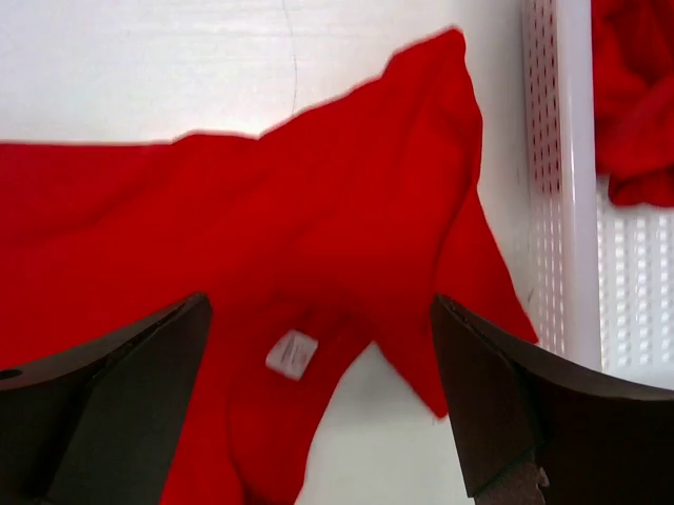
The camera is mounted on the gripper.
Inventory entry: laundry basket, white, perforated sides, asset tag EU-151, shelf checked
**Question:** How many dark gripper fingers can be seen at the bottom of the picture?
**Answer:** Two

**Question:** Does the end effector need a leftward or rightward shift to align with the spot at 263,210?
**Answer:** left

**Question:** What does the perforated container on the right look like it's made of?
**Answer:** White plastic

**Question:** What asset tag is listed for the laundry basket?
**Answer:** EU-151

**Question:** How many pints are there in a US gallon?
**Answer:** 8 pints

**Question:** Camera distance of the spot at 263,210, in centimeters? Digits only.
**Answer:** 25.4

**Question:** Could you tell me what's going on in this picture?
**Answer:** A two-fingered dark gripper hovers over red fabric spread on a white surface, next to a white perforated basket with more red fabric in it.

